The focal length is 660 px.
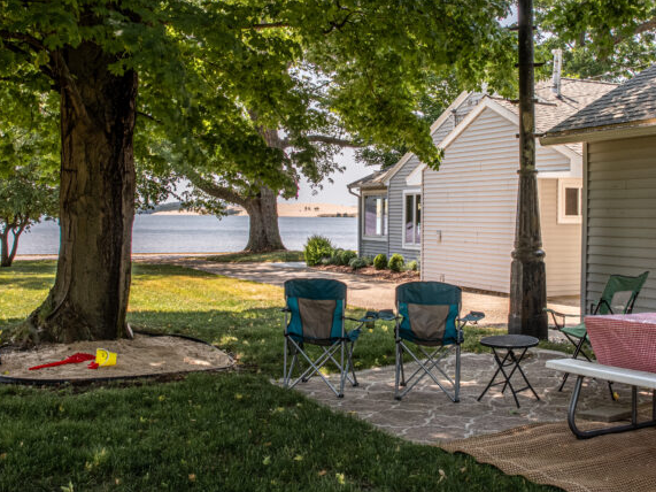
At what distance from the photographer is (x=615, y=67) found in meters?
25.1

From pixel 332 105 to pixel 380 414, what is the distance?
5220mm

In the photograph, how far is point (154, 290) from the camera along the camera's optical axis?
1644 cm

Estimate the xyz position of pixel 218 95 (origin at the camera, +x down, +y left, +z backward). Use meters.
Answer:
(-1.99, 1.43, -8.91)

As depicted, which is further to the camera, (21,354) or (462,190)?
(462,190)

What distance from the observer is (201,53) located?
8.08 meters

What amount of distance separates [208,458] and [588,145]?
6869mm

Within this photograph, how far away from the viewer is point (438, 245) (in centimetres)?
1683

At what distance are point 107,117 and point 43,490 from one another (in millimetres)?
4307

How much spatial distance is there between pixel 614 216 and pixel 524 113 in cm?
193

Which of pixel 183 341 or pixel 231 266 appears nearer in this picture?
pixel 183 341

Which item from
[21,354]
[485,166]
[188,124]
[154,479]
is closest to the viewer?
[154,479]

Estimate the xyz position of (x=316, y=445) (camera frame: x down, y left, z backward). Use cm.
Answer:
(136, 7, -457)

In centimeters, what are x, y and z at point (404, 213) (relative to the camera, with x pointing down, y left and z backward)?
(-104, -245, -2079)

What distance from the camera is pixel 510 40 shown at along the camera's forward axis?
29.4 feet

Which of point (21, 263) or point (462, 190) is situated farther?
point (21, 263)

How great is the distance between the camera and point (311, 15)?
7632 mm

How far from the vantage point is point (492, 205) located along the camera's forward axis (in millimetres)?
14816

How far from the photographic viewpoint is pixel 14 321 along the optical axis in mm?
10544

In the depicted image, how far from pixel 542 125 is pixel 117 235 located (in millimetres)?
9562

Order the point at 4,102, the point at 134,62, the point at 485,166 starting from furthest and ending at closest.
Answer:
the point at 485,166 → the point at 4,102 → the point at 134,62

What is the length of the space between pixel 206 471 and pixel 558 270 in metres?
11.3

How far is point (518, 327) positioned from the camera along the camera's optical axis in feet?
26.6
